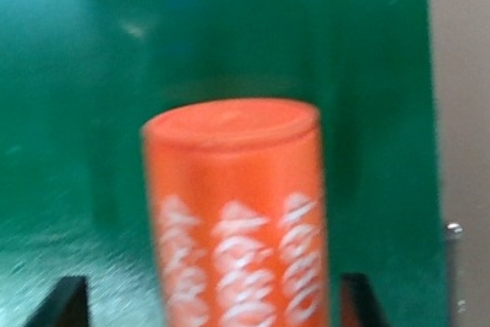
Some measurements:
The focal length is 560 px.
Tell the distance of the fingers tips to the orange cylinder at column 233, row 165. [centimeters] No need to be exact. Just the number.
6
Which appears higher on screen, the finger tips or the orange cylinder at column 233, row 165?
the orange cylinder at column 233, row 165
